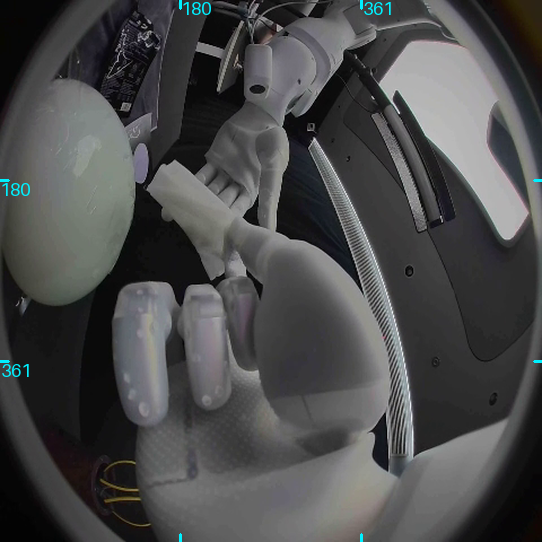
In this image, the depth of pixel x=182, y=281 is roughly 62 cm.
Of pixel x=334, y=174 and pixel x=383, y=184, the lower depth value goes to pixel x=383, y=184.
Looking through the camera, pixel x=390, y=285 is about 110 cm away.
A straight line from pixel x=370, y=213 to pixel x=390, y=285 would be 64 cm long.
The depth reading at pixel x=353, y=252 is 148 cm.
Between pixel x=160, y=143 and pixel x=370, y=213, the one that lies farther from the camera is pixel x=370, y=213.
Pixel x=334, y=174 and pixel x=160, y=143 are 213 cm apart.
